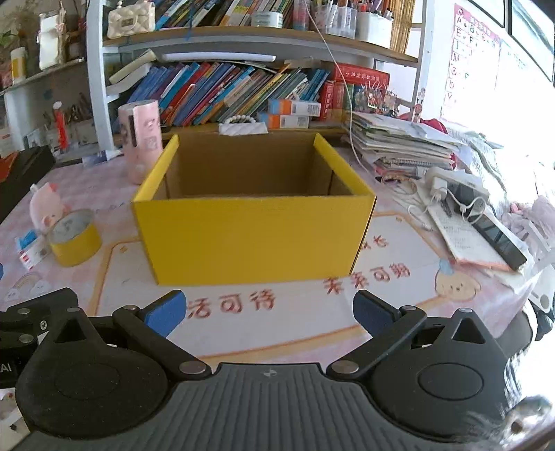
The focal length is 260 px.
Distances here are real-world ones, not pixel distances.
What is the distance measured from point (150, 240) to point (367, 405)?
0.801 feet

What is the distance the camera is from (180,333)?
240 mm

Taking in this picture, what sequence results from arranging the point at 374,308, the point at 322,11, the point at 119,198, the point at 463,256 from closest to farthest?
the point at 374,308 < the point at 463,256 < the point at 119,198 < the point at 322,11

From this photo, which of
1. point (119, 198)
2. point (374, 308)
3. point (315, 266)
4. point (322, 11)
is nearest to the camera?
point (374, 308)

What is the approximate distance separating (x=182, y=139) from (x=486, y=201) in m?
0.644

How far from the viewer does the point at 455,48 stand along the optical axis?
30.41 inches

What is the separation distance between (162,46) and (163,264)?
0.672 m

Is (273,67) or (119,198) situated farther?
(273,67)

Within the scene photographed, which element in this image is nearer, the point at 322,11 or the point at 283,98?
the point at 322,11

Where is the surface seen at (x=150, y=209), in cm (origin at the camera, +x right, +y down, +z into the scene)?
(-10.8, -2.0, 22.0)

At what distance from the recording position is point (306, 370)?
56 millimetres

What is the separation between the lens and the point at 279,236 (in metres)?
0.258

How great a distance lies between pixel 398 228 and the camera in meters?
0.407

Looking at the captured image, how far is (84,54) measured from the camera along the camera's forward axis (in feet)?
1.570

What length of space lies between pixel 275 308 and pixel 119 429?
24.9 centimetres

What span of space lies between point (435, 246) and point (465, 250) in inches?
2.37

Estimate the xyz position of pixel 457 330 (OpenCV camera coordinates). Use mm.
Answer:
(65, 34, 68)

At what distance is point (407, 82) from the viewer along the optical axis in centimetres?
83.8

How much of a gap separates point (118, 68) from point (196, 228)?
0.777 meters

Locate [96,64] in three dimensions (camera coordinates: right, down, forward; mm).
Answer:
(-431, -417, 438)

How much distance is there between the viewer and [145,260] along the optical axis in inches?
12.49

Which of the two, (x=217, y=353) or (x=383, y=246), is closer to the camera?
(x=217, y=353)

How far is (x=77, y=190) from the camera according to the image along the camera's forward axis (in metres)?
0.456
